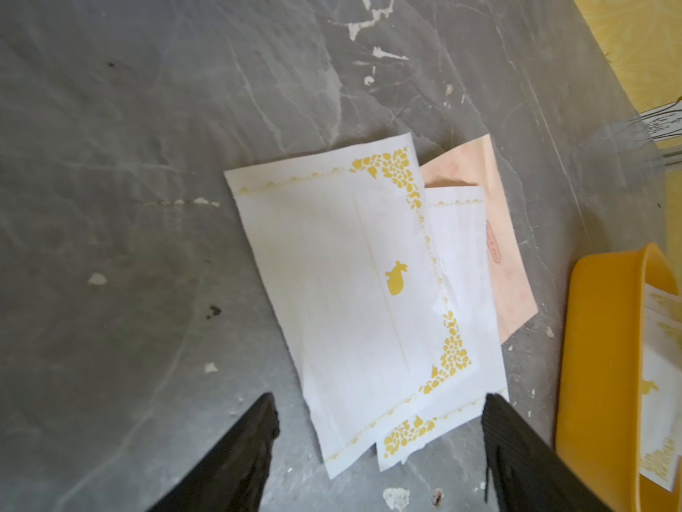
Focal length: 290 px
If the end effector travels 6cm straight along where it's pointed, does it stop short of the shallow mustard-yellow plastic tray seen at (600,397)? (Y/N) Y
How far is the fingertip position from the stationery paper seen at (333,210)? 9.0cm
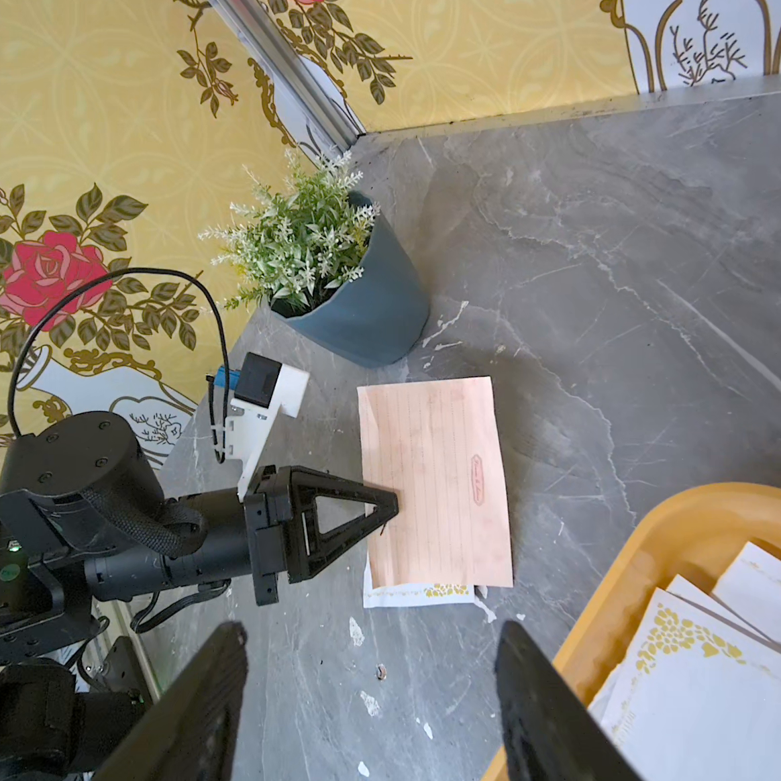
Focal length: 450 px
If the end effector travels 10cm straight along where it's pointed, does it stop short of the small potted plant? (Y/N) Y
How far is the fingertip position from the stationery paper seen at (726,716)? 23.5cm
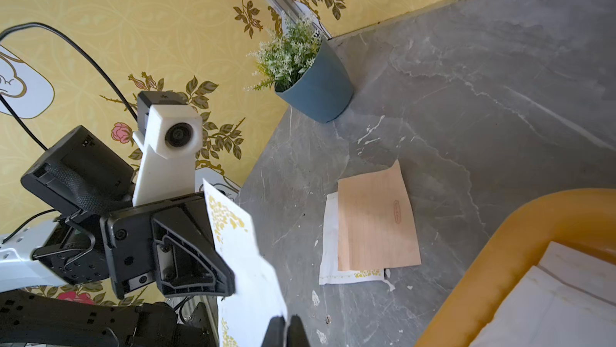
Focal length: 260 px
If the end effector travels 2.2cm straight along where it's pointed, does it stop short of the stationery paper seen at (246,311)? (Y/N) Y
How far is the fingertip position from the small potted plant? 44.1cm
